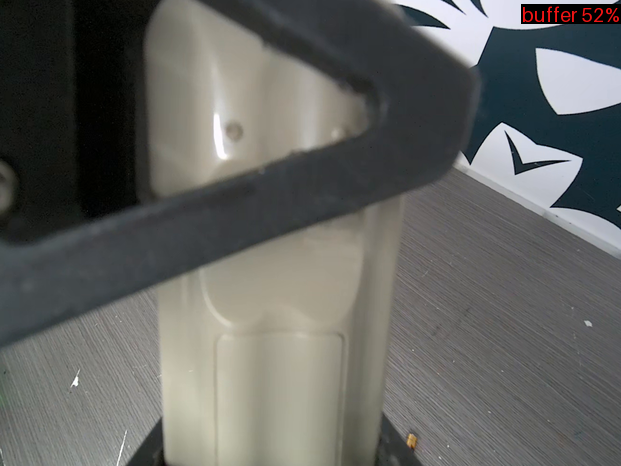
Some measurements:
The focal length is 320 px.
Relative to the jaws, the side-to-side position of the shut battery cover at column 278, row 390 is 2 mm to the right.
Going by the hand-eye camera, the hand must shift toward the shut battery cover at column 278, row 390 up.
